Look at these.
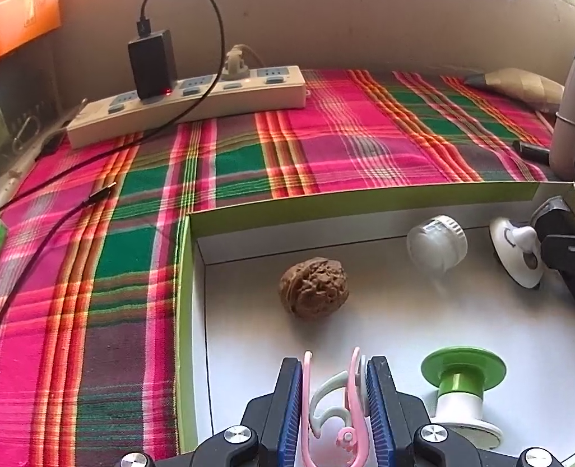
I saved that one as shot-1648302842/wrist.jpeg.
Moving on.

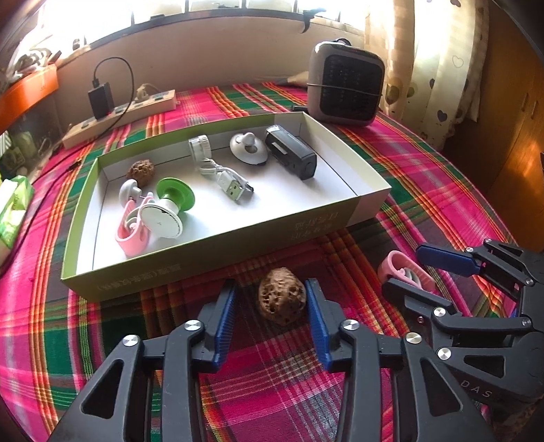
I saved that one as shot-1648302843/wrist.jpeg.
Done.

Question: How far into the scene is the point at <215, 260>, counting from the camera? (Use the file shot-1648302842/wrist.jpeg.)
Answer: It's roughly 17 cm from the lens.

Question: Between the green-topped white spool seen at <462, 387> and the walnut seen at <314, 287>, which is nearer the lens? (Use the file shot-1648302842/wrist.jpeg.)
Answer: The green-topped white spool is nearer.

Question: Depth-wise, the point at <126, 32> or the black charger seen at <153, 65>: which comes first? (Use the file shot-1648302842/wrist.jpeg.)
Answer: The black charger seen at <153, 65> is closer.

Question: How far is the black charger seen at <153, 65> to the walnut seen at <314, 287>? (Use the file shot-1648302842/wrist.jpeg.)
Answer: I'd say 29 cm.

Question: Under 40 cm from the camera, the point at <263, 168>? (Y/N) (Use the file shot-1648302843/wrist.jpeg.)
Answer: Y

